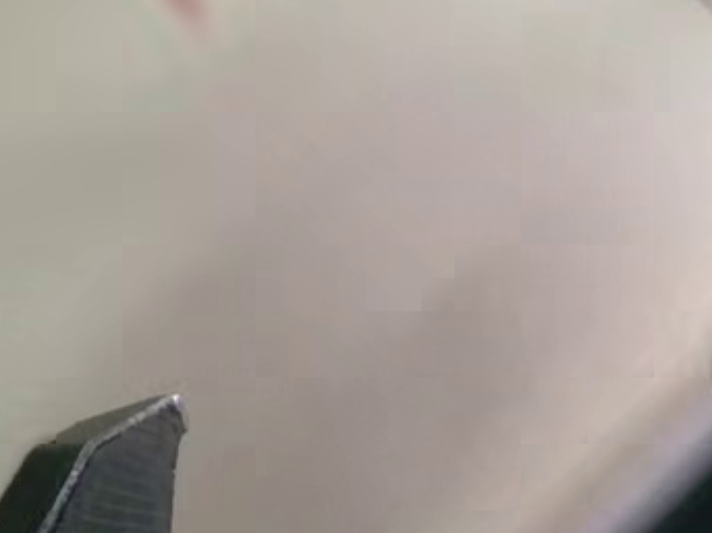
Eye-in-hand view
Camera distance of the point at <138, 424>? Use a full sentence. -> Looking through the camera, the point at <138, 424> is about 0.091 m away.
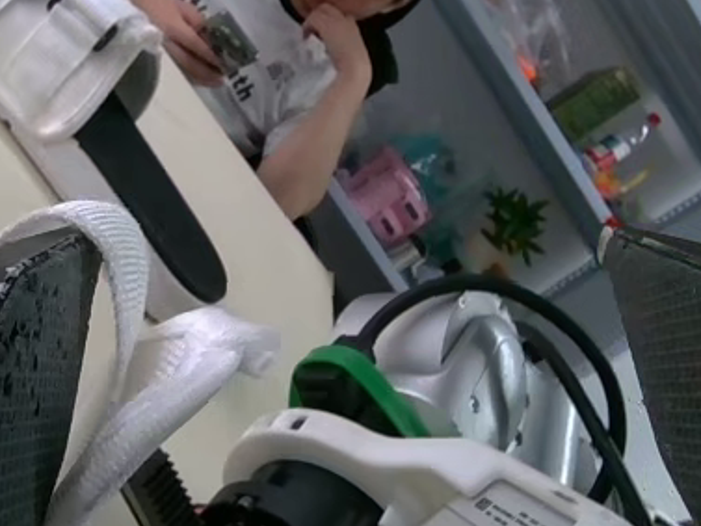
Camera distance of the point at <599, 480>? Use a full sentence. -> Looking through the camera, the point at <599, 480> is about 0.231 m away.
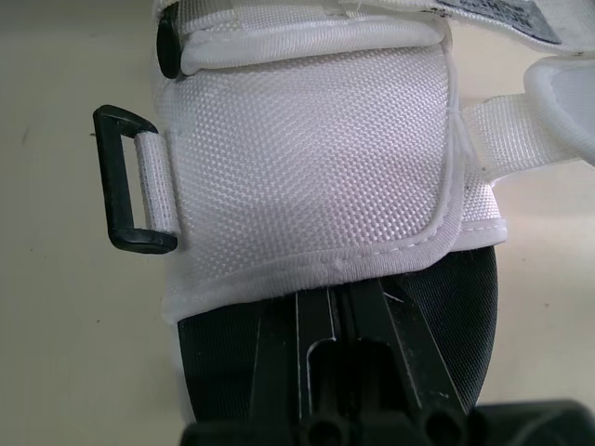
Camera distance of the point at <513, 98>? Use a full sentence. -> Looking through the camera, the point at <513, 98> is about 0.099 m away.
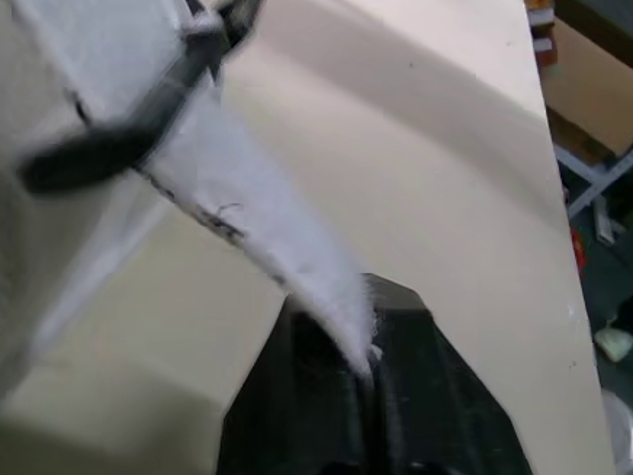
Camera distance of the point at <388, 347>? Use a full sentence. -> Looking through the camera, the point at <388, 347> is about 0.065 m away.
